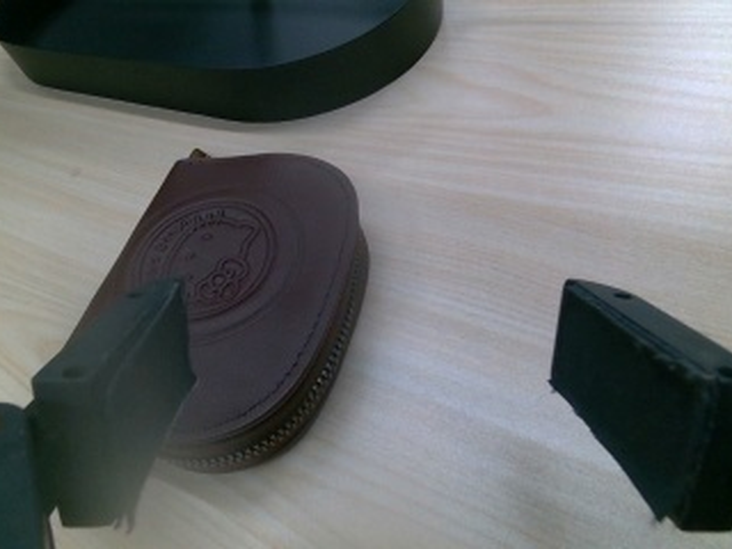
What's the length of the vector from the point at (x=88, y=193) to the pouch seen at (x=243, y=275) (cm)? 12.6
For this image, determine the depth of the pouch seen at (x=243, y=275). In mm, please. 152
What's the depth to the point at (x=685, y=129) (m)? 0.191
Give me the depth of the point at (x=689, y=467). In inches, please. 2.8
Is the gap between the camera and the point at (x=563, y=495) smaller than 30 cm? Yes
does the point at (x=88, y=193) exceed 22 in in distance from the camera No
